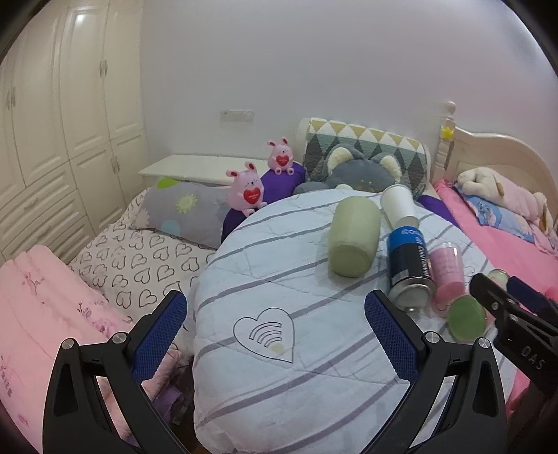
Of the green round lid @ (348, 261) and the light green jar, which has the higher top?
The light green jar

